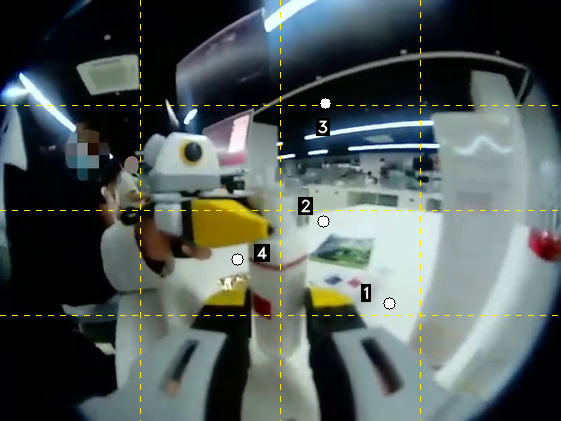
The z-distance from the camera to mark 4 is 14 inches.
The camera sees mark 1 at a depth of 7 inches.
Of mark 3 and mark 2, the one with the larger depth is mark 3.
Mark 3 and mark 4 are 168 inches apart.
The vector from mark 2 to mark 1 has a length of 19 inches.
